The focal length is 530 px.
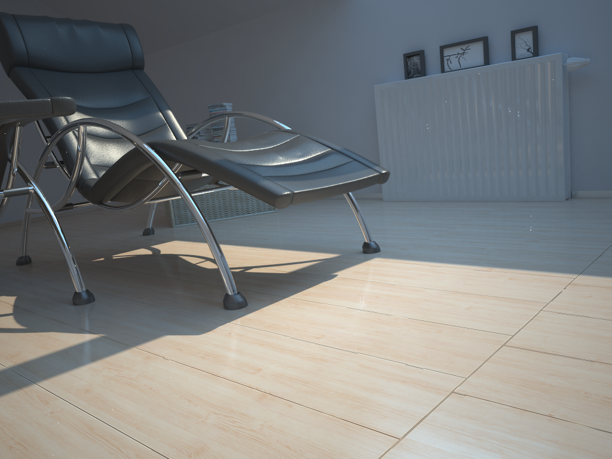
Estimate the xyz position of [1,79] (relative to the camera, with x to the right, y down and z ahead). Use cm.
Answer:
(-267, -131, 465)

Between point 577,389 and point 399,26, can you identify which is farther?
point 399,26

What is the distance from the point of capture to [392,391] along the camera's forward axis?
3.39 feet

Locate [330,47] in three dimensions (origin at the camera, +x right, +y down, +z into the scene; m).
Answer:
(0.18, -1.35, 3.93)

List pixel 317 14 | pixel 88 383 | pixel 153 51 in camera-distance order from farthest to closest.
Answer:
pixel 153 51 → pixel 317 14 → pixel 88 383

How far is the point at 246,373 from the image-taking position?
1.18 meters

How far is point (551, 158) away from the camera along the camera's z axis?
294 cm

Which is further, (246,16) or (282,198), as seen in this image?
(246,16)

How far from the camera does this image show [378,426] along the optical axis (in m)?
0.92

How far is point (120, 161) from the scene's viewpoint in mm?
2028

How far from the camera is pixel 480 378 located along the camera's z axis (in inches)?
41.4

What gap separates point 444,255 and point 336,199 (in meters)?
2.12

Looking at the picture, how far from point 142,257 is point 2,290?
2.07 ft

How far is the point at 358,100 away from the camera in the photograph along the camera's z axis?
3.85m

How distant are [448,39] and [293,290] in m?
2.27

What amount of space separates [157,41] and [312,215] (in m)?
2.82

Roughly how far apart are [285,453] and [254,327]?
0.62m

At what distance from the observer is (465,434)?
0.87 metres

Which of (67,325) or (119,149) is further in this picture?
(119,149)

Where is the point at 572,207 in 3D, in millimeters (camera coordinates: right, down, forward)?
(1379, -113, 2738)

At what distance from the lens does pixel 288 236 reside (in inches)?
110

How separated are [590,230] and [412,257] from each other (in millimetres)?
780

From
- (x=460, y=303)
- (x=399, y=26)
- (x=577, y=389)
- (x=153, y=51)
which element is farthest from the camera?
(x=153, y=51)
